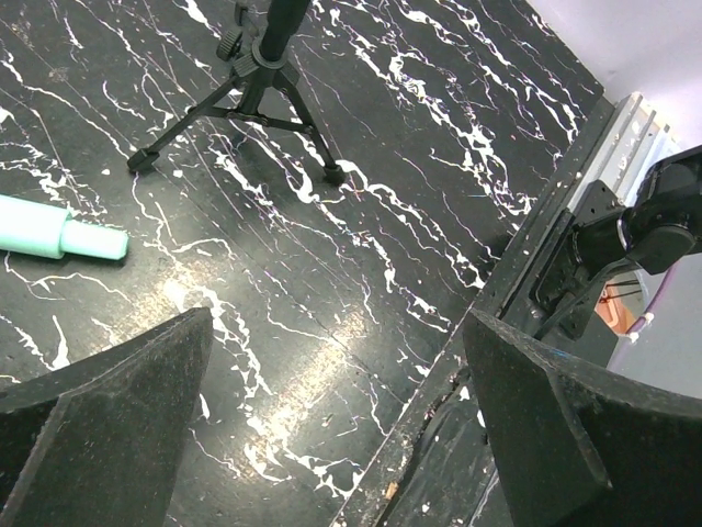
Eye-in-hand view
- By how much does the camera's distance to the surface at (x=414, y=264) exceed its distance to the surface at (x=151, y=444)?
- by 28.2 centimeters
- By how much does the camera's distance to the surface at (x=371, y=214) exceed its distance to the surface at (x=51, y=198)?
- by 9.3 centimeters
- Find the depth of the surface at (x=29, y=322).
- 26.6 centimeters or so.
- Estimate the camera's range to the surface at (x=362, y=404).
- Roughly 33.5 centimeters from the viewpoint.
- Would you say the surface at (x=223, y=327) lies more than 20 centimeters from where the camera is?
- Yes.
